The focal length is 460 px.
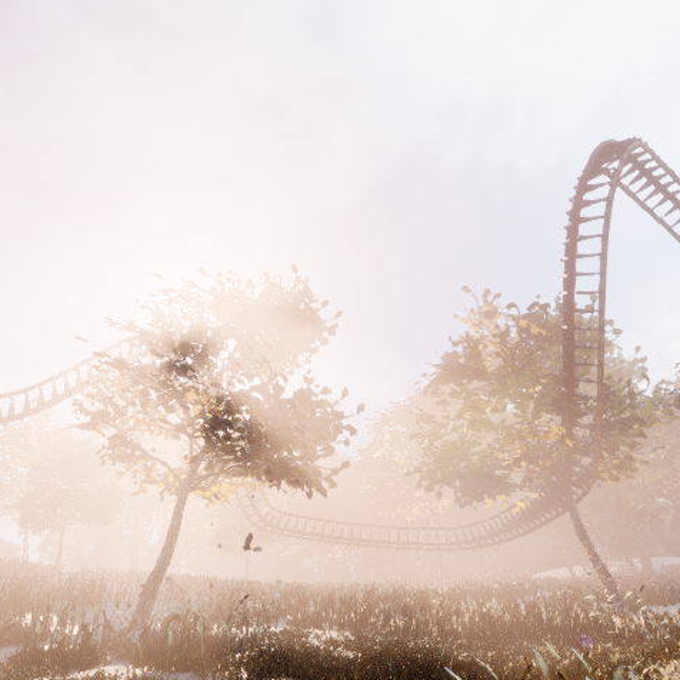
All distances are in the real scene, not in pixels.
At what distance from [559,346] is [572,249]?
1137 centimetres

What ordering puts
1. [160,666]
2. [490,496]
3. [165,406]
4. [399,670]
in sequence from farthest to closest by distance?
1. [490,496]
2. [165,406]
3. [160,666]
4. [399,670]

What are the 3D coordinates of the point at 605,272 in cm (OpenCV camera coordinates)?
(1271, -316, 2221)

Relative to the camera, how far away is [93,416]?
17247 mm

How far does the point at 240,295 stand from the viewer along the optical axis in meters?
20.1

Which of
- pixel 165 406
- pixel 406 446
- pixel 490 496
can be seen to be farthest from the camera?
pixel 406 446

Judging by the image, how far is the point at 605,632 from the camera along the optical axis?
59.5ft

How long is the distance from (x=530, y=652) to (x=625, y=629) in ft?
21.1

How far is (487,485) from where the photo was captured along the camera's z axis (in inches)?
1058

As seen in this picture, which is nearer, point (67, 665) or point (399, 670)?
point (399, 670)

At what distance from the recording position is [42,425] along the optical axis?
57762 millimetres

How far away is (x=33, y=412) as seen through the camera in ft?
86.8

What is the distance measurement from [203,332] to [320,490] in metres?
8.87

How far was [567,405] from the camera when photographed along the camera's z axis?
23.9 meters

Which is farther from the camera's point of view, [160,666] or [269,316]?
[269,316]

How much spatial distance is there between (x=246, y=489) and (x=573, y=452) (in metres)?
25.4

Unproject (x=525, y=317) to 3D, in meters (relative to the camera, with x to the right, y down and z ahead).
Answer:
(11.78, -1.28, 29.31)

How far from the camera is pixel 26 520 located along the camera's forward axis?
4046 cm

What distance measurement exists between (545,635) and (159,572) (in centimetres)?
1525

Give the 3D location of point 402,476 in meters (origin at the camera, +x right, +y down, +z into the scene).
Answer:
(8.06, 17.96, 58.62)

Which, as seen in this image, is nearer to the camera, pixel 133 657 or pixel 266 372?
pixel 133 657

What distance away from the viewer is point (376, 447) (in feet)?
211

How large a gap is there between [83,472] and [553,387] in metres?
42.3
